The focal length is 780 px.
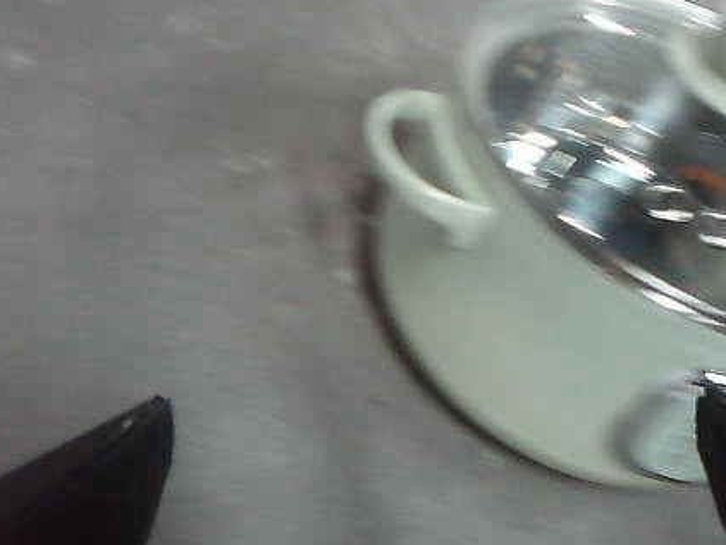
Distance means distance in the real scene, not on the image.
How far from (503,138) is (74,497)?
238 millimetres

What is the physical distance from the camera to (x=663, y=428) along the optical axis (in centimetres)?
29.7

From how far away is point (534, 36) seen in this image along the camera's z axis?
0.39 m

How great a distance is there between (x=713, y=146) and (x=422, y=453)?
7.59 inches

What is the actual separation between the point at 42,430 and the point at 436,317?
0.545 ft

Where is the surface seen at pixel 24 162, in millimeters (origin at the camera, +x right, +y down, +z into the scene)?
(-171, -56, 416)

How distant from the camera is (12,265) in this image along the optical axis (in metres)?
0.38

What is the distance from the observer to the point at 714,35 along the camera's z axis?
1.018ft

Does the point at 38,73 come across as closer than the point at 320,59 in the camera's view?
Yes

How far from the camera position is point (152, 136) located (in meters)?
0.45

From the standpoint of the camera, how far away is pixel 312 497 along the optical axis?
337mm

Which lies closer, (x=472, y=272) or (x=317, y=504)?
(x=472, y=272)

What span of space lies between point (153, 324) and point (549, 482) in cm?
20.1

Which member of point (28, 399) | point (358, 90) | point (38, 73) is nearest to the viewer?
point (28, 399)

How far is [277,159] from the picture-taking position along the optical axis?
0.47 metres

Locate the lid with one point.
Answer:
(699, 172)

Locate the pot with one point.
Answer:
(544, 346)

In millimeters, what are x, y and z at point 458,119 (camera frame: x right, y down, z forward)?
(39, -63, 316)

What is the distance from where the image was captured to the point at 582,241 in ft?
0.90
